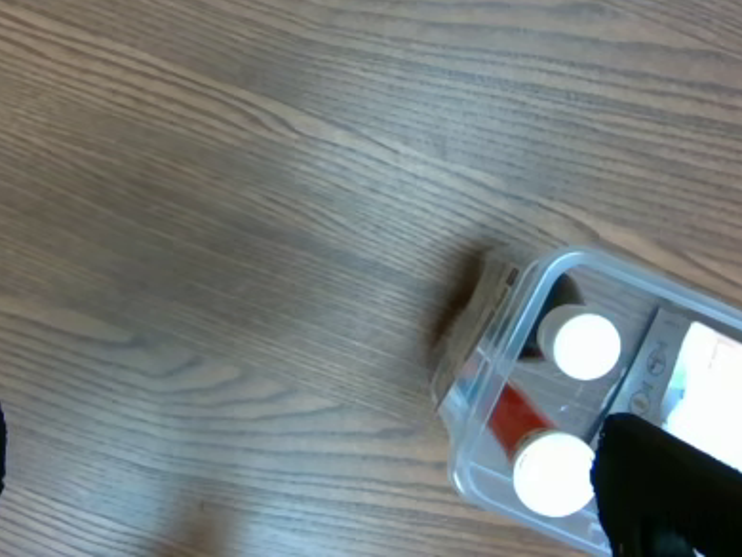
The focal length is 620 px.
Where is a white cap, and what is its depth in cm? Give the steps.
Location: (554, 459)
Opposite edges: (552, 432), (552, 516)
Size in pixels = 516 − 432 = 84 px
Real size ≈ 3.5 cm
Depth = focal length × real size / size in pixels = 620 × 3.5 / 84 = 25.8 cm
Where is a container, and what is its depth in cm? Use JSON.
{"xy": [630, 293], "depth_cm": 38.3}
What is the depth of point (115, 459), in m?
0.384
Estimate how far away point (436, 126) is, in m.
0.370
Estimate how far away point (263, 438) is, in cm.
38.5
